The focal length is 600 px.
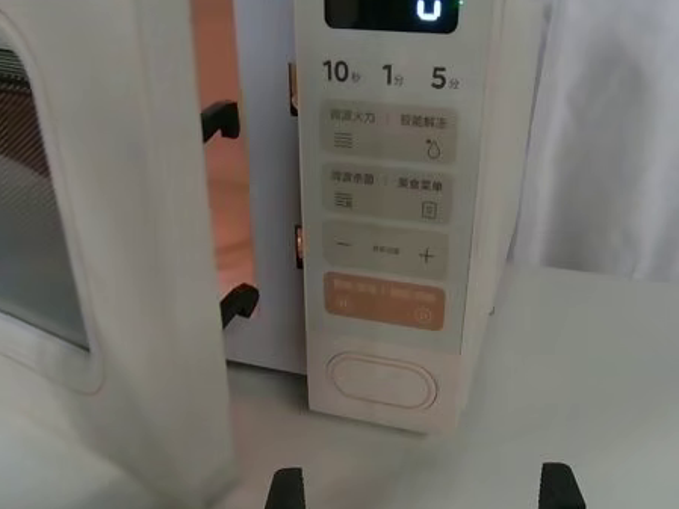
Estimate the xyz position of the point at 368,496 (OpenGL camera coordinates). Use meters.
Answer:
(0.014, -0.118, -0.284)

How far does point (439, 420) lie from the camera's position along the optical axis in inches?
11.71

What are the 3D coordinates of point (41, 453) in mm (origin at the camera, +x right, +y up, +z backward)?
(-153, -103, -315)

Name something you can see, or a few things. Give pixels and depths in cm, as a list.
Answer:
- keypad strip (386, 195): 25.8 cm
- orange key (381, 301): 27.9 cm

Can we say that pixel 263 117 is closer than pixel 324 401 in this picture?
Yes

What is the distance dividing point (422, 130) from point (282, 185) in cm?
7.2

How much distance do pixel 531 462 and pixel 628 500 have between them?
50mm

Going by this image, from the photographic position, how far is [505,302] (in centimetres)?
46.0

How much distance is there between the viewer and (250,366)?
381 mm

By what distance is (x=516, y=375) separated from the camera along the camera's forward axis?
373 millimetres

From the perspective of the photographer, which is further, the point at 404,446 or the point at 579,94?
the point at 579,94

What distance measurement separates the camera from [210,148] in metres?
0.279

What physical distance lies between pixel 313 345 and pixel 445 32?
160 mm

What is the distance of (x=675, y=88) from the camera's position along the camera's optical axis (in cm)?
49.8

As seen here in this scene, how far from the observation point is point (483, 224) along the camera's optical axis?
0.855ft

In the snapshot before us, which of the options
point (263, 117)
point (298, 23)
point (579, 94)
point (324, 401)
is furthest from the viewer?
point (579, 94)

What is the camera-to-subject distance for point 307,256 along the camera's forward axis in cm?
28.3

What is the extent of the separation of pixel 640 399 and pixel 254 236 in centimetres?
25.2
